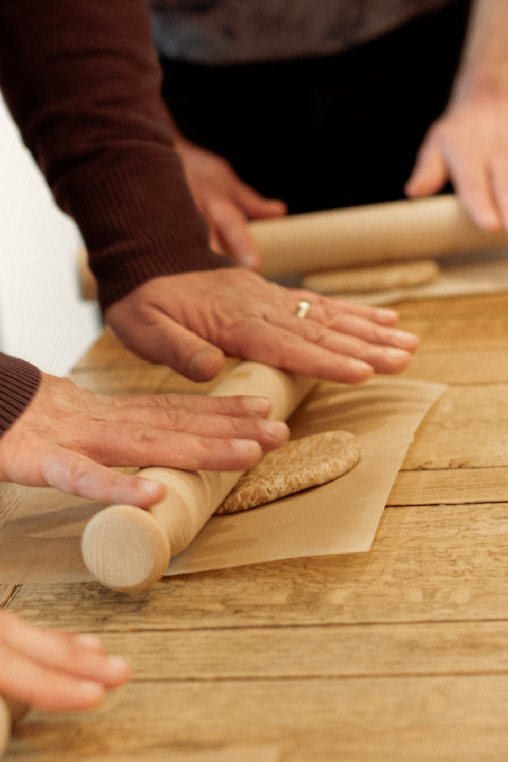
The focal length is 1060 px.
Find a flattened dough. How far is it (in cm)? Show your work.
Pixel: (294, 469)
Edges: (215, 514), (356, 441)
Apparent span = sqrt((356 - 215)^2 + (514 - 441)^2) = 159 px
True span ≈ 10.6 cm
Depth = focal length * true span / apparent span = 1060 * 10.6 / 159 = 70.7 cm
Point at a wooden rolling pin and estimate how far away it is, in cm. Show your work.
Pixel: (184, 499)
Edges: (102, 581), (287, 373)
Apparent span = sqrt((287 - 102)^2 + (581 - 373)^2) = 278 px
True span ≈ 16.1 cm
Depth = focal length * true span / apparent span = 1060 * 16.1 / 278 = 61.4 cm
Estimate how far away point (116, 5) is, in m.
0.879
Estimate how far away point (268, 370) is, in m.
0.795
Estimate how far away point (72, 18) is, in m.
0.859
